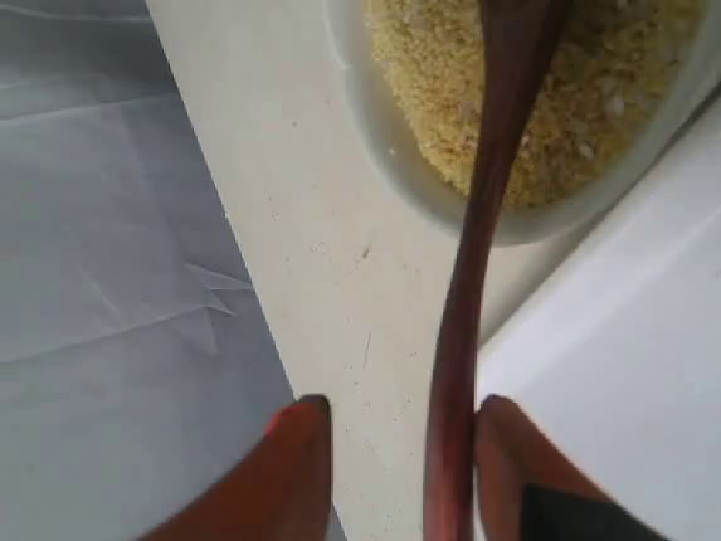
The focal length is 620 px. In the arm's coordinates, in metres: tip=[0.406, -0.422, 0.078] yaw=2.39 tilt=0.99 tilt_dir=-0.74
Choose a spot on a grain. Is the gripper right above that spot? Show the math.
Grain: pixel (429, 62)
Where the gripper would land: (685, 329)
Error right in the image ≈ -0.058 m
Error up in the image ≈ 0.066 m
Image right, in the arm's axes = (cos(yaw), sin(yaw)) = (cos(2.39), sin(2.39)) = (-0.731, 0.683)
Image up, in the arm's axes = (-sin(yaw), cos(yaw)) = (-0.683, -0.731)
Move = error right × image right + error up × image up = -0.058 × (-0.731, 0.683) + 0.066 × (-0.683, -0.731) = (-0.003, -0.088) m
Target = tip + move = (0.406, -0.422) + (-0.003, -0.088) = (0.403, -0.510) m
Length of the move = √((-0.003)² + (-0.088)²) = 0.088 m
Lined up (within 0.02 m)? 0.088 ≥ 0.02, so no
